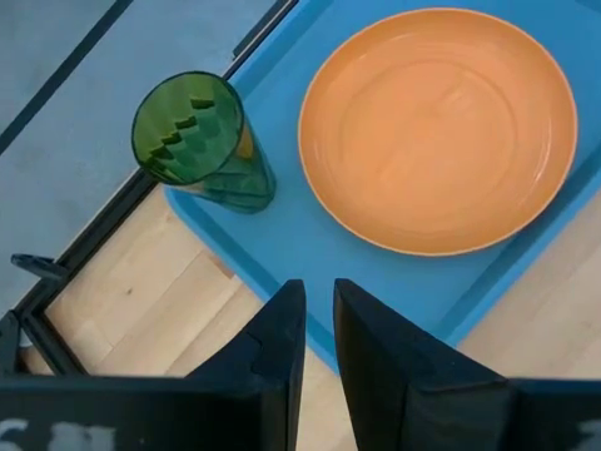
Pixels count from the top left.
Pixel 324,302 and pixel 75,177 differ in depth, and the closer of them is pixel 324,302.
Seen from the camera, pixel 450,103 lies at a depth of 41.3 cm.
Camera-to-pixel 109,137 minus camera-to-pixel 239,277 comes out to 114.2 cm.
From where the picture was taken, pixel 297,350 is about 7.0 cm away.
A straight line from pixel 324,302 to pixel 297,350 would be 34.0 cm long.
